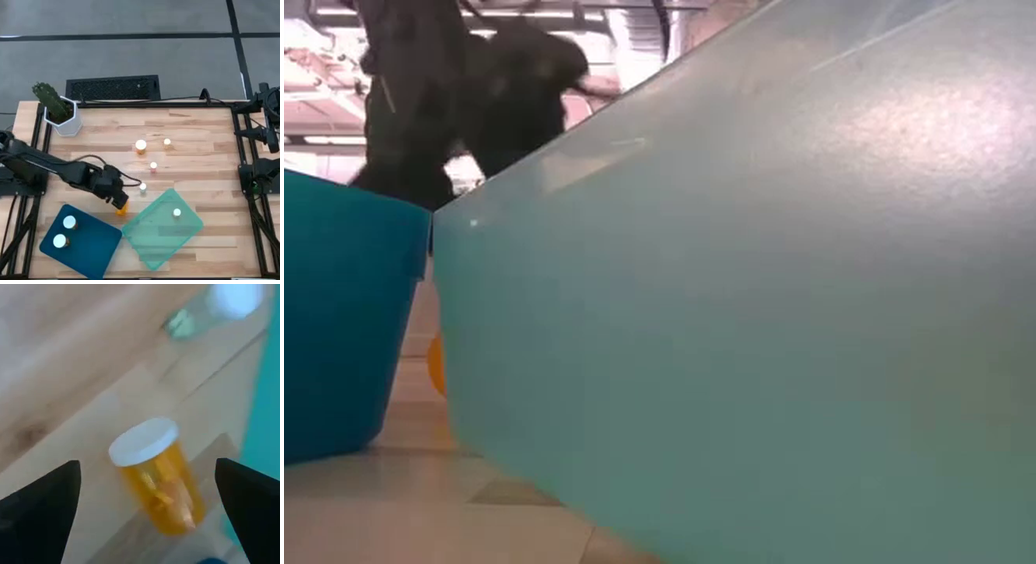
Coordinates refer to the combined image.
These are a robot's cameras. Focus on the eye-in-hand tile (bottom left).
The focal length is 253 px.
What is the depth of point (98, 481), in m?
0.181
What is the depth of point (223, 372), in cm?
20.5
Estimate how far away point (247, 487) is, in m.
0.081
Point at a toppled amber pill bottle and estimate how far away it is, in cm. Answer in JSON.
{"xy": [159, 476], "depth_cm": 15.1}
